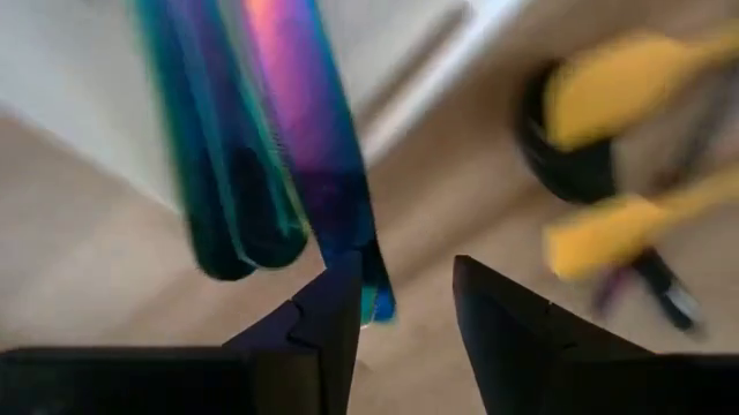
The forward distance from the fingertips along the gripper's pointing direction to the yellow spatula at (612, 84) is 8.3 centimeters.
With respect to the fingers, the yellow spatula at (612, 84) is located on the right.
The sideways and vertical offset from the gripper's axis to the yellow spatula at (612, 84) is 10.0 centimeters right and 5.2 centimeters up.
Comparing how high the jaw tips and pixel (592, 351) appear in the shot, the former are higher.
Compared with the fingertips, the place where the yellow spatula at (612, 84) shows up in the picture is higher.
